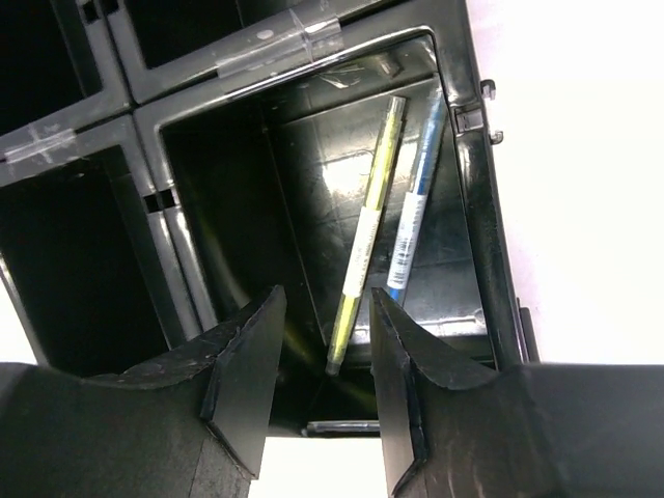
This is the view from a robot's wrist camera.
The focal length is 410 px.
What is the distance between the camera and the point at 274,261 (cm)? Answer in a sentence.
That's 20.5 cm.
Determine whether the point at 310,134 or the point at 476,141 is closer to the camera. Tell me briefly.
The point at 476,141, by the look of it.
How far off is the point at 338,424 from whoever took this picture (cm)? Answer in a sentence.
The depth is 19.9 cm.
